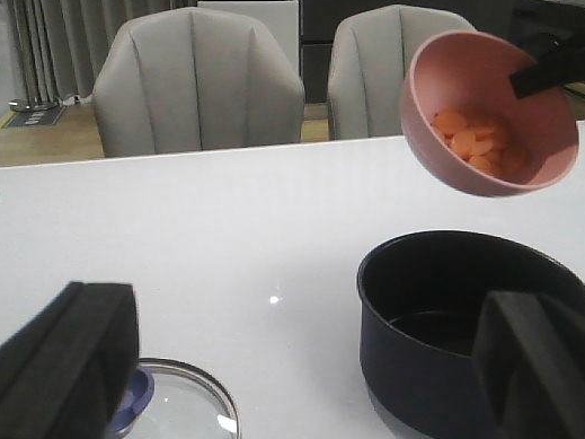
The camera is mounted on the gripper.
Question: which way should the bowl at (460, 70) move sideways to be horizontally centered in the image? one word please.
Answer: left

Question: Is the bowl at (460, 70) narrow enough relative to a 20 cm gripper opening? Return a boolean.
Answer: True

